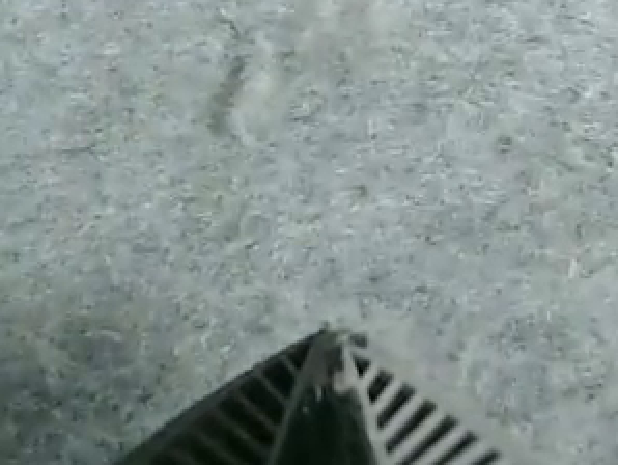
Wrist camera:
* **extra depth of the spot at pixel (36, 111) over the spot at pixel (502, 380) (mm):** 48
* **deeper of the gray tabletop seen at (347, 25) and the spot at pixel (413, 200):** gray tabletop seen at (347, 25)
* **the spot at pixel (67, 48) camera range (mm):** 277
* **lens-to-spot at pixel (102, 279) distance (mm):** 231
* **true distance the gray tabletop seen at (347, 25) to the spot at pixel (212, 320) (mm):** 109
* **range to the spot at pixel (212, 320) (mm):** 224
* **range to the spot at pixel (146, 409) (mm):** 212
